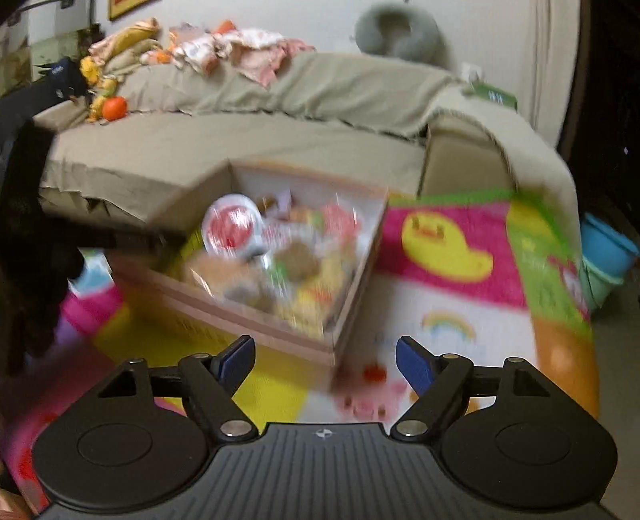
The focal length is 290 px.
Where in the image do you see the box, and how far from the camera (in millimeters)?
(352,291), 186 millimeters

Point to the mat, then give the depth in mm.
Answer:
[440,255], 328 mm

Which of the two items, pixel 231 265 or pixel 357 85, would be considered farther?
pixel 357 85

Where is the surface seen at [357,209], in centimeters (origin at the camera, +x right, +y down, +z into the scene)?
(3.5, -6.2, 30.4)

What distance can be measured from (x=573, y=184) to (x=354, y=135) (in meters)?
0.671

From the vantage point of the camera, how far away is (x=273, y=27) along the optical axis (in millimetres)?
1020

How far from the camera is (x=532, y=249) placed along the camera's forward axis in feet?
1.174

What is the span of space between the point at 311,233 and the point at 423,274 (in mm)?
126

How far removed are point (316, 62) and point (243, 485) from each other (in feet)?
3.866

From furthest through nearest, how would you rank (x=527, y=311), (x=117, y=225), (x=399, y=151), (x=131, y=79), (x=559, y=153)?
1. (x=131, y=79)
2. (x=399, y=151)
3. (x=559, y=153)
4. (x=527, y=311)
5. (x=117, y=225)

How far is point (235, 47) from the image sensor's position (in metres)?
0.921

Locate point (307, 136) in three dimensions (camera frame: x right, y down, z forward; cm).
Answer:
(-5.0, -38.9, 81.3)

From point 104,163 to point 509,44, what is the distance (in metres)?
1.548

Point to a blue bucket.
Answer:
[605,247]

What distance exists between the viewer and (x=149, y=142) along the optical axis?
83.0 cm

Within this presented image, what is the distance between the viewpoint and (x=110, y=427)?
4.6 centimetres

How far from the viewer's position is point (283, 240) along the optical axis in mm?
256

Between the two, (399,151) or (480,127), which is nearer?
(480,127)

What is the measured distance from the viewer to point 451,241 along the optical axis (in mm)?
351

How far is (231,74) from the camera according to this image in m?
1.025
